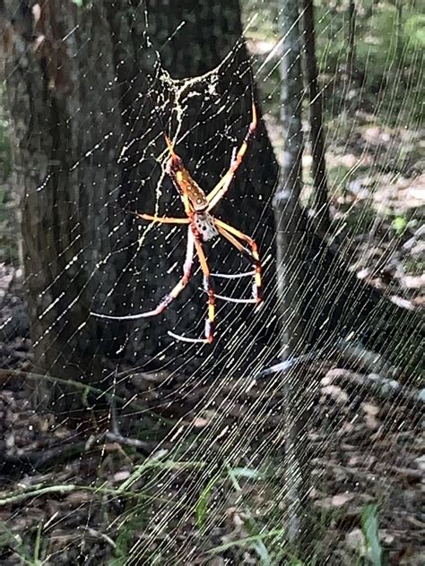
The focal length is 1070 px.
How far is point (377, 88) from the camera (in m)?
0.445
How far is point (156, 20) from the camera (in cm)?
36.8
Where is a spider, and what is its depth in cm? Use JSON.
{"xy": [204, 234], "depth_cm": 43.4}
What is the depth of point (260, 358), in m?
0.482
